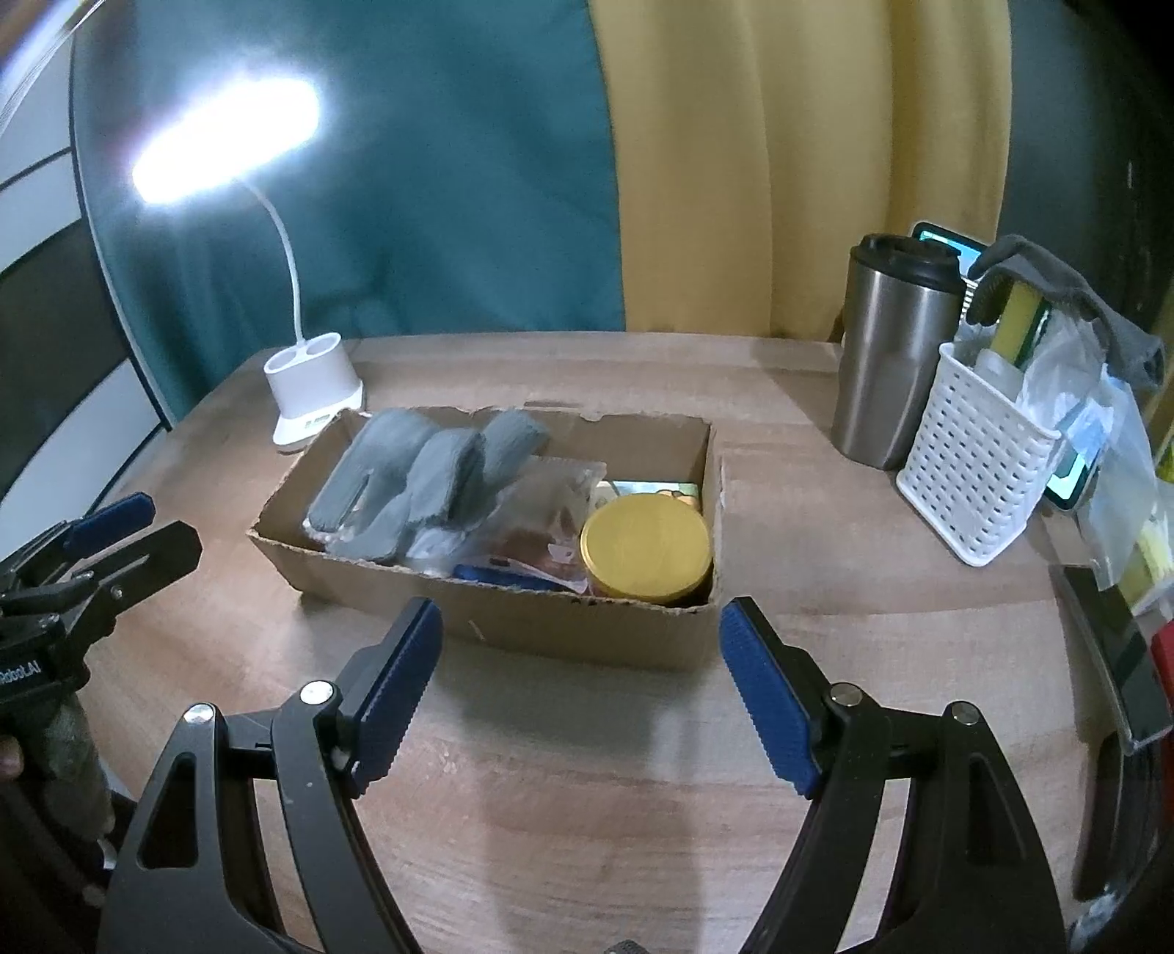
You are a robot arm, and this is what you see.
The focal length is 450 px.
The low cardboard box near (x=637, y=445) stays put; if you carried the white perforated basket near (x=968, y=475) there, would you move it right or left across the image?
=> Left
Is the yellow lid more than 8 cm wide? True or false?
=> False
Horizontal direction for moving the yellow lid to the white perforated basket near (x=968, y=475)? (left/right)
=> Right
